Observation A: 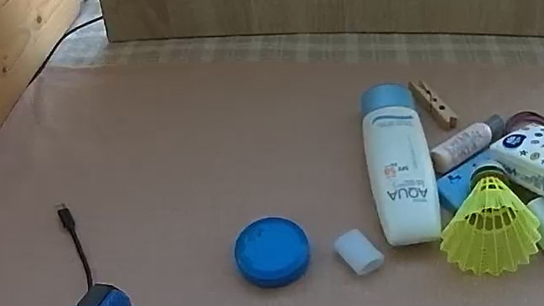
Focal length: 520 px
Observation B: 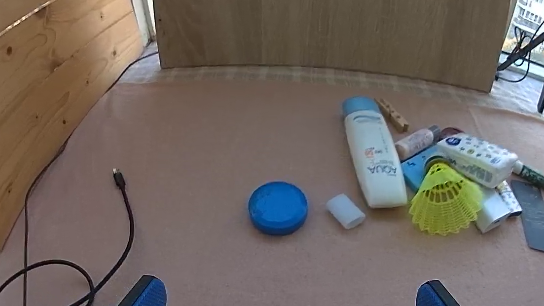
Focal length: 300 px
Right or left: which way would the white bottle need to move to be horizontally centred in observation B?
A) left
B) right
A)
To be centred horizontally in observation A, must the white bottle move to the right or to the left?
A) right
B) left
B)
